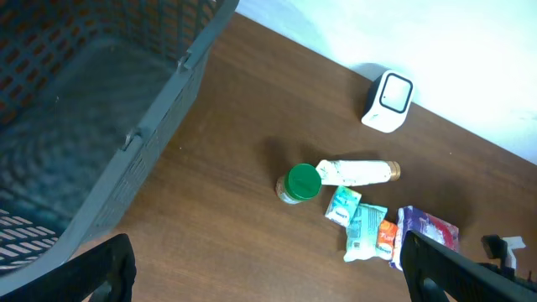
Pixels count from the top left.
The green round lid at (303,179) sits 16.3 in from the gripper's fingertips.
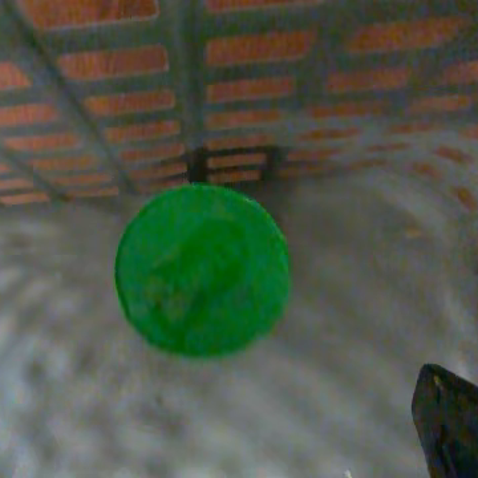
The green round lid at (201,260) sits 2.8 in from the gripper's fingertips.
